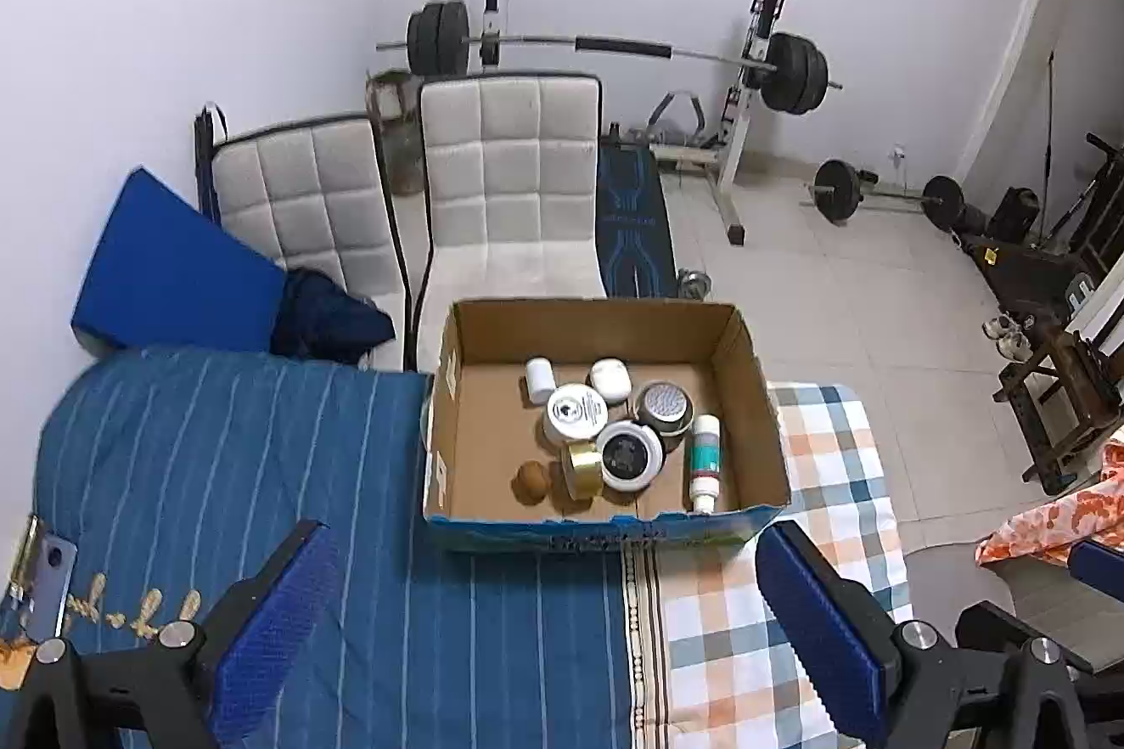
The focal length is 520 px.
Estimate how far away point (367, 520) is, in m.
0.522
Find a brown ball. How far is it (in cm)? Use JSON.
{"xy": [531, 480], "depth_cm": 52.6}
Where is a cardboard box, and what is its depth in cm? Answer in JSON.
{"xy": [750, 391], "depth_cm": 53.2}
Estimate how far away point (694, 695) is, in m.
0.422
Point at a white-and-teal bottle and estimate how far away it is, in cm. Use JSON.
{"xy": [705, 463], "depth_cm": 53.4}
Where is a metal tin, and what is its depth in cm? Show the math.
Location: (665, 405)
Endpoints: (639, 394), (689, 420)
Apparent size = √((689 - 639)² + (420 - 394)²) = 56 px
Real size ≈ 6.1 cm
Depth = focal length × real size / apparent size = 520 × 6.1 / 56 = 56.6 cm
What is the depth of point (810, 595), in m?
0.086
